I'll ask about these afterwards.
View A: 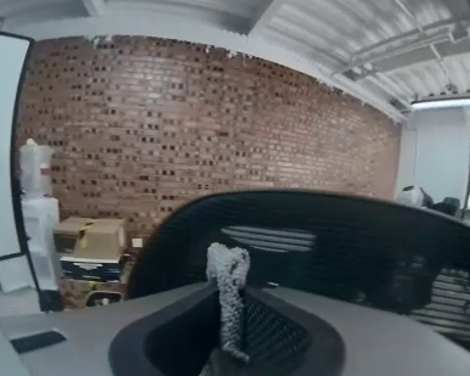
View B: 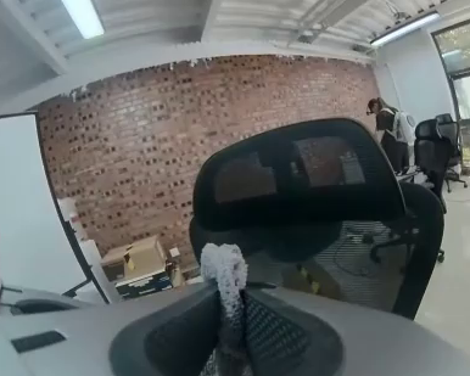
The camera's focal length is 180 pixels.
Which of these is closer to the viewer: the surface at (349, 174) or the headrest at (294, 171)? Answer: The surface at (349, 174) is the nearer one.
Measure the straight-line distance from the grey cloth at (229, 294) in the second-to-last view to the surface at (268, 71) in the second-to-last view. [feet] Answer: That's roughly 7 ft.
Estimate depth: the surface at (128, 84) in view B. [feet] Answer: The camera is 5 ft from the surface at (128, 84) in view B.
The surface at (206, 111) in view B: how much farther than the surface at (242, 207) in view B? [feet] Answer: About 5 ft.
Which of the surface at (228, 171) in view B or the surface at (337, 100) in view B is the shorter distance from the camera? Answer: The surface at (228, 171) in view B is closest.
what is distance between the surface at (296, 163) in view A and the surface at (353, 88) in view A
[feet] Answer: Roughly 5 ft in a straight line.
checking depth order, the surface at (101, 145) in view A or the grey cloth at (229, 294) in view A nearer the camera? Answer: The grey cloth at (229, 294) in view A is nearer the lens.
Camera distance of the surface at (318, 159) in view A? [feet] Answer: About 7 ft from the camera.
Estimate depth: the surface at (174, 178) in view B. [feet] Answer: 6 ft, roughly.
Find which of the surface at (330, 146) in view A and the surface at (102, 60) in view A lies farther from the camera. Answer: I'd go with the surface at (330, 146) in view A.
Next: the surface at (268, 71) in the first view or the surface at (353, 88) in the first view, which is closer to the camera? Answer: The surface at (268, 71) in the first view sits closer.
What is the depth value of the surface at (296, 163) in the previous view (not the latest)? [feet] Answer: I'd estimate 6 ft.
